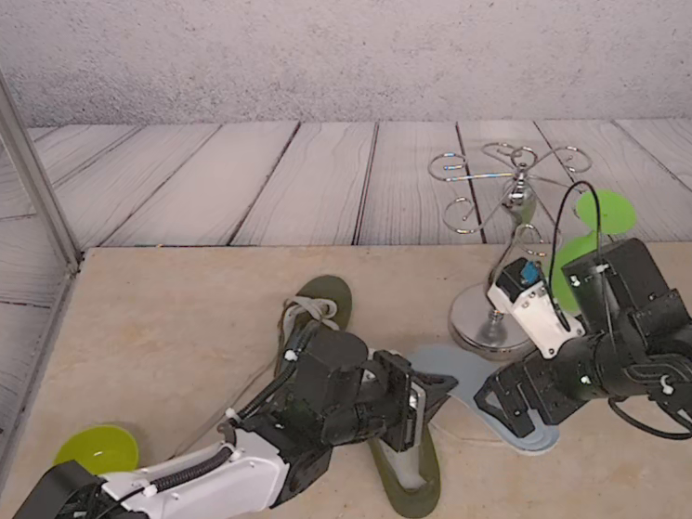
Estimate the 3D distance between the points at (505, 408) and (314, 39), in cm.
61.0
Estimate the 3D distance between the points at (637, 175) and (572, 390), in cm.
66.1
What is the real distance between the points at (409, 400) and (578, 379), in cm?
20.3
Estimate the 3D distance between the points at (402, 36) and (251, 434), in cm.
61.6
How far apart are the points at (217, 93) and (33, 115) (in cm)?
28.5
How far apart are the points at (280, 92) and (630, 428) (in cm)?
70.0
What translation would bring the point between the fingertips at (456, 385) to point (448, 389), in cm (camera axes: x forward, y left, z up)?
-3.0, 1.4, -0.1
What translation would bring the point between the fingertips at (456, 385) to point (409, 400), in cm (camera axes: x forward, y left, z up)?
-7.9, 6.1, -0.7
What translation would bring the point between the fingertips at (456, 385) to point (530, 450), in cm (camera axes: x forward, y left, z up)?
-11.7, -6.1, -5.3
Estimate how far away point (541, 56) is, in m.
1.00
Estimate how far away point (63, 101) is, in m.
1.05
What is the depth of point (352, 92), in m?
1.05
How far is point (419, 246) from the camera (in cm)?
126.3
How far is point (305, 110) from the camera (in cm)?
106.4
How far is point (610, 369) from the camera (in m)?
0.58
